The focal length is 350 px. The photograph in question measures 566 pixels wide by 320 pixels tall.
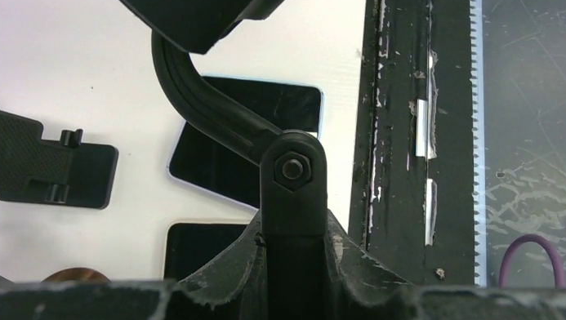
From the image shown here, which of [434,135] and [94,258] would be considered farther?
[434,135]

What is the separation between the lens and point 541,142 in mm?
390

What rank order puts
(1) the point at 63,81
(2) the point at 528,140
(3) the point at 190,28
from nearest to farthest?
(3) the point at 190,28 < (2) the point at 528,140 < (1) the point at 63,81

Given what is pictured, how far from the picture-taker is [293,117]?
39.4 centimetres

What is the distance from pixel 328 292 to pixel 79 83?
42.5 centimetres

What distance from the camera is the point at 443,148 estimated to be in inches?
15.35

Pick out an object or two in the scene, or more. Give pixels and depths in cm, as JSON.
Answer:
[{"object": "stem", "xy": [293, 180], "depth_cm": 10.2}, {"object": "cradle", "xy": [194, 0], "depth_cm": 8.7}]

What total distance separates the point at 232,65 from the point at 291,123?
0.337 ft

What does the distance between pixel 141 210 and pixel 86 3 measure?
0.881ft

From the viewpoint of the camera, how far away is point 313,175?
0.10 m

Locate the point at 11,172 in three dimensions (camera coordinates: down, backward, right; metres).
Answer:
(0.011, -0.306, -0.228)

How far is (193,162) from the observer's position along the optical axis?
0.38 meters

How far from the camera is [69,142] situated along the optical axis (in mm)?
343

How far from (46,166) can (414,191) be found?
362 mm

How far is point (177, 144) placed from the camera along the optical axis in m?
0.38

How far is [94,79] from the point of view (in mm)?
421

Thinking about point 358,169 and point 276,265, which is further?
point 358,169

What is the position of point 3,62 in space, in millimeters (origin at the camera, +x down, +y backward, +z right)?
(-113, -428, -323)
